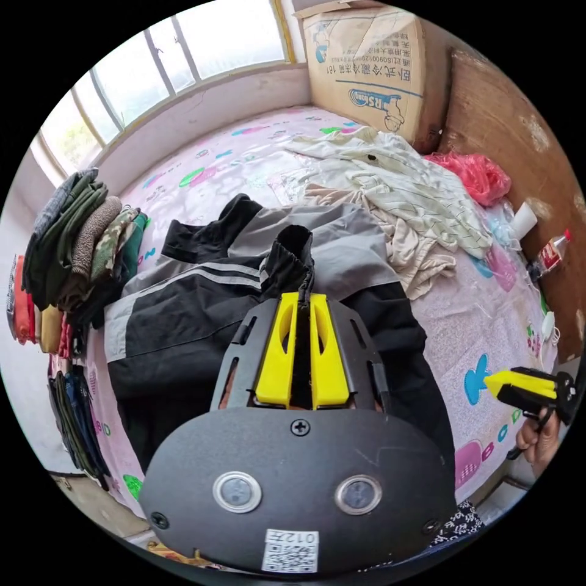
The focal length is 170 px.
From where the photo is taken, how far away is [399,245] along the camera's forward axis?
0.260 metres

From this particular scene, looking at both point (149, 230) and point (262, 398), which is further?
point (149, 230)

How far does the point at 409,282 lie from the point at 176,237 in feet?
1.487

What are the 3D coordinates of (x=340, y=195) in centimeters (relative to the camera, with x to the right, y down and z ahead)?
(9.7, -22.4, 33.0)

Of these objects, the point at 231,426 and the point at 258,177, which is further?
the point at 258,177

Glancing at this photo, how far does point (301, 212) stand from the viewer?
0.992ft

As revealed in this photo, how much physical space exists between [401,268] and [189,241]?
1.343 ft

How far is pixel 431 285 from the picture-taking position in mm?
225

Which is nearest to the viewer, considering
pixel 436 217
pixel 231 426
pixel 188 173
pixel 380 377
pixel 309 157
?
pixel 231 426

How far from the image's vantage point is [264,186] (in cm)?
42.1

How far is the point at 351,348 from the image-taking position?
0.266ft

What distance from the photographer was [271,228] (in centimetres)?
29.3

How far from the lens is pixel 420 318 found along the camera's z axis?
8.21 inches

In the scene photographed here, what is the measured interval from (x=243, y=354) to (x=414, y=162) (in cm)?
61.3

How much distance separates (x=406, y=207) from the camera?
0.290 metres

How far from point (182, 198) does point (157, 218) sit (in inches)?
4.65

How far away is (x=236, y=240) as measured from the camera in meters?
0.295

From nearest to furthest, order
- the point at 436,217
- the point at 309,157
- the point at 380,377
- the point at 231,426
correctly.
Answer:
1. the point at 231,426
2. the point at 380,377
3. the point at 436,217
4. the point at 309,157

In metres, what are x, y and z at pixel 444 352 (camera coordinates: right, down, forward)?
(0.227, 0.084, 0.194)

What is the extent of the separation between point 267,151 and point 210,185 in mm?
272

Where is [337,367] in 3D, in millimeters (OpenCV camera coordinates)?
(19, 32, 73)

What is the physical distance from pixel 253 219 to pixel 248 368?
28.7cm

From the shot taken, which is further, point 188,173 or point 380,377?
point 188,173
